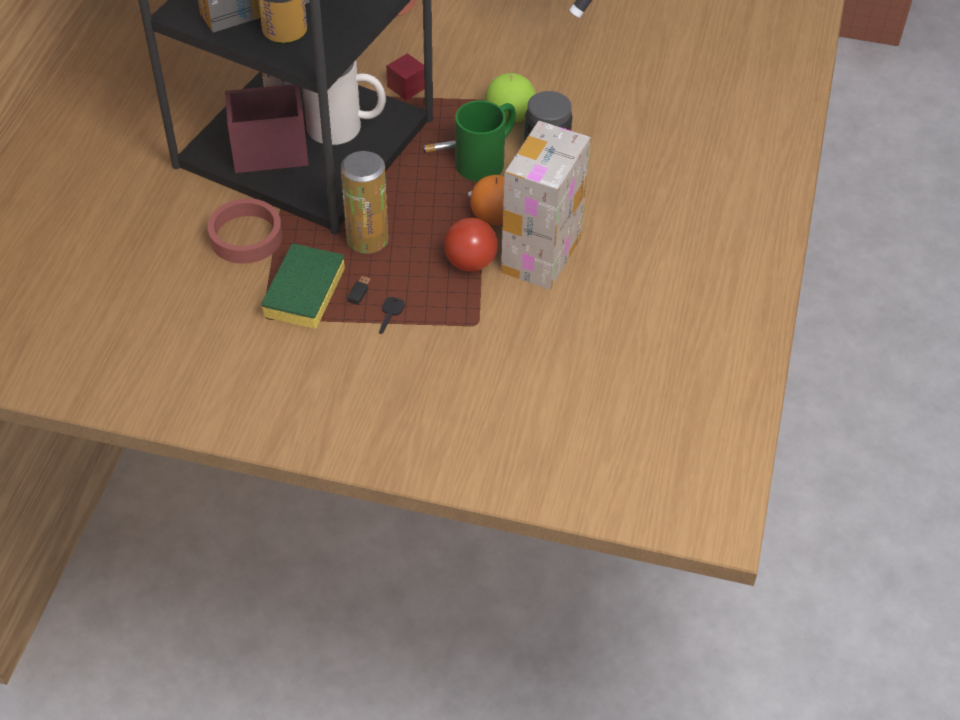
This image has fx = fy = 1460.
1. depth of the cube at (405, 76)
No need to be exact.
That's 2.0 m.
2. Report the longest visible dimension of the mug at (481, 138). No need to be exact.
0.1 m, roughly.
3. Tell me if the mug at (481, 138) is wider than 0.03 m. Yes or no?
Yes
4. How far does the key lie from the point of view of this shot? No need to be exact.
1.8 m or so.
